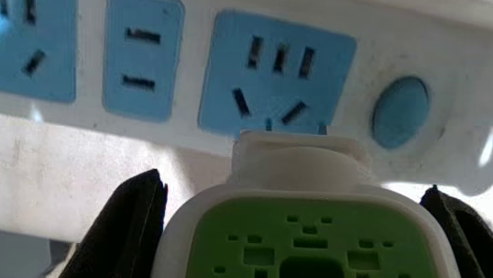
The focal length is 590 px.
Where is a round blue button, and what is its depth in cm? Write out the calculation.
Pixel: (399, 112)
Opposite edges: (377, 142), (423, 82)
Size in the image = sqrt((423 - 377)^2 + (142 - 82)^2) = 76 px
True size ≈ 2.1 cm
Distance = focal length * true size / size in the image = 590 * 2.1 / 76 = 16.3 cm
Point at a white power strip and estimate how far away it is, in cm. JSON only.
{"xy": [167, 37], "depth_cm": 16.3}
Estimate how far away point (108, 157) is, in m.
0.210
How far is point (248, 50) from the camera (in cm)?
16.5
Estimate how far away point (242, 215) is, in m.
0.090
